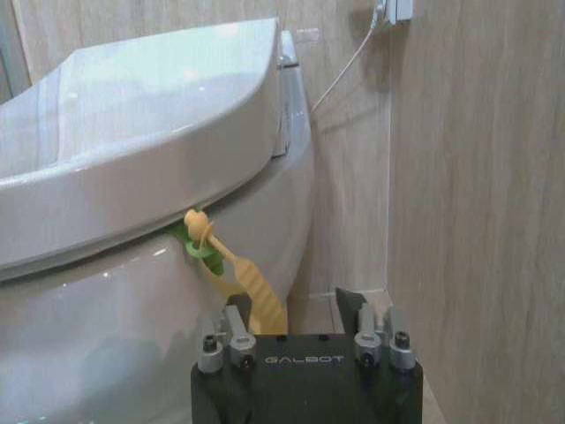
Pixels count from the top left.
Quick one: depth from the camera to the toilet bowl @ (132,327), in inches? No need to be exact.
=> 8 inches
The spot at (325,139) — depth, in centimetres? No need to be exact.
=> 84 centimetres
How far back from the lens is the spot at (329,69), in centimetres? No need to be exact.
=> 81 centimetres
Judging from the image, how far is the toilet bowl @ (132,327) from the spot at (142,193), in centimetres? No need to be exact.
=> 7 centimetres
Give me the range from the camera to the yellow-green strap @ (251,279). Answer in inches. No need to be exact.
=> 8 inches
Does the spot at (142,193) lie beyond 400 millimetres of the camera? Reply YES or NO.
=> NO
